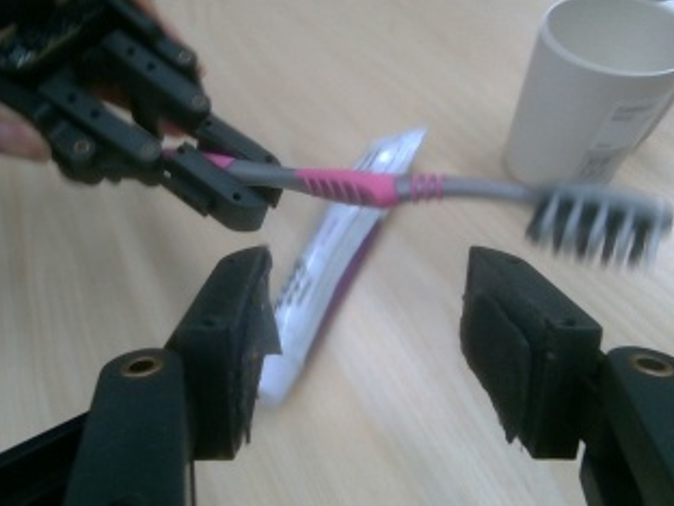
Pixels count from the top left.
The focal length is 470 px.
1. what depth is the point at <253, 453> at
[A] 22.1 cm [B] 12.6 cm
[A] 22.1 cm
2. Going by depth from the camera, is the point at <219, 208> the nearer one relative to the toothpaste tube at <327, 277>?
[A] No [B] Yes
[B] Yes
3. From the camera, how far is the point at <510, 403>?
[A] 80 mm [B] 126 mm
[A] 80 mm
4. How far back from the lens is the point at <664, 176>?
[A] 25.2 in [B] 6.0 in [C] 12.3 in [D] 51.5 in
[C] 12.3 in
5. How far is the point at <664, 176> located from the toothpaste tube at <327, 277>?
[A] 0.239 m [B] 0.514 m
[A] 0.239 m
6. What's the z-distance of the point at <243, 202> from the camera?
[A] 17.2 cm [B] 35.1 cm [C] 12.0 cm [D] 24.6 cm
[A] 17.2 cm
